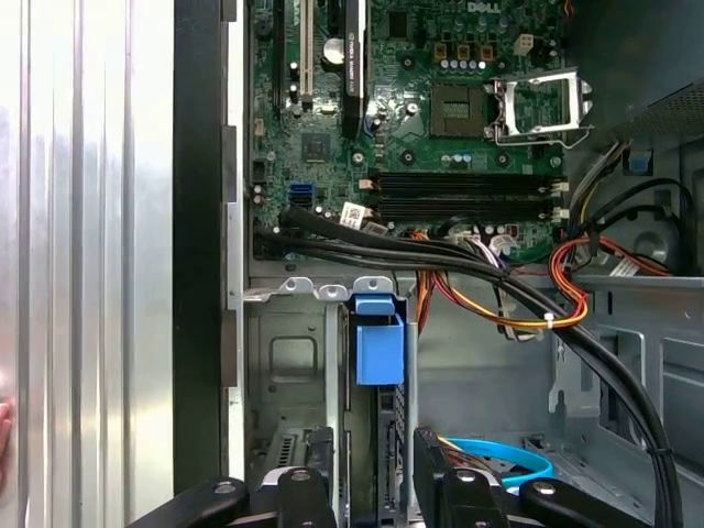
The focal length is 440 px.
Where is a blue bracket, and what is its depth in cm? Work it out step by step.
Location: (380, 341)
Opposite edges: (378, 294), (381, 384)
Size in pixels = sqrt((381 - 378)^2 + (384 - 294)^2) = 90 px
Actual size: about 4.0 cm
Distance = focal length * actual size / size in pixels = 440 * 4.0 / 90 = 19.6 cm
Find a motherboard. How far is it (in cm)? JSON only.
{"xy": [375, 112], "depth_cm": 33.7}
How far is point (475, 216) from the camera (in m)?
0.333
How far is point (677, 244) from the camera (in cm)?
35.2
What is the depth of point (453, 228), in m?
0.329
